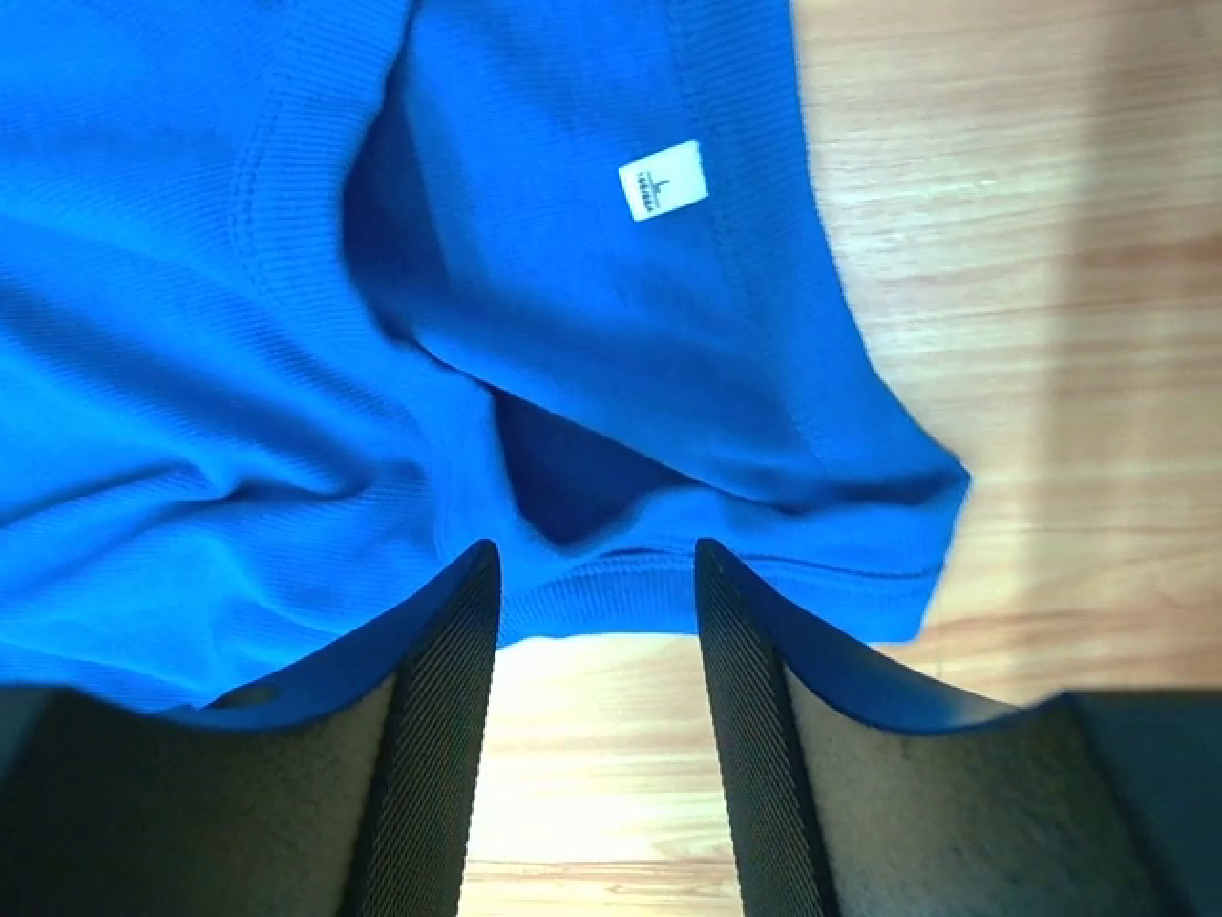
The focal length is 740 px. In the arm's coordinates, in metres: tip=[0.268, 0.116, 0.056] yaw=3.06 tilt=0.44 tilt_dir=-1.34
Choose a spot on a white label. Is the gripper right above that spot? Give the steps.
White label: at (663, 182)
Spot straight below the gripper: (619, 476)
Gap right in the image ≈ 0.007 m
Gap up in the image ≈ 0.068 m
Image right, in the arm's axes = (cos(yaw), sin(yaw)) = (cos(3.06), sin(3.06)) = (-0.997, 0.082)
Image up, in the arm's axes = (-sin(yaw), cos(yaw)) = (-0.082, -0.997)
Move = gap right × image right + gap up × image up = 0.007 × (-0.997, 0.082) + 0.068 × (-0.082, -0.997) = (-0.013, -0.067) m
Goal = tip + move = (0.268, 0.116) + (-0.013, -0.067) = (0.255, 0.049) m
Distance to move = √((-0.013)² + (-0.067)²) = 0.068 m
Lined up (within 0.02 m)? 0.068 ≥ 0.02, so no
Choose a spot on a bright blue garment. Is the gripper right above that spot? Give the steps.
Bright blue garment: at (346, 319)
Spot straight below the gripper: (619, 476)
Gap right in the image ≈ -0.059 m
Gap up in the image ≈ 0.039 m
Image right, in the arm's axes = (cos(yaw), sin(yaw)) = (cos(3.06), sin(3.06)) = (-0.997, 0.082)
Image up, in the arm's axes = (-sin(yaw), cos(yaw)) = (-0.082, -0.997)
Move = gap right × image right + gap up × image up = -0.059 × (-0.997, 0.082) + 0.039 × (-0.082, -0.997) = (0.056, -0.044) m
Goal = tip + move = (0.268, 0.116) + (0.056, -0.044) = (0.324, 0.072) m
Distance to move = √(0.056² + (-0.044)²) = 0.071 m
Lined up (within 0.02 m)? 0.071 ≥ 0.02, so no
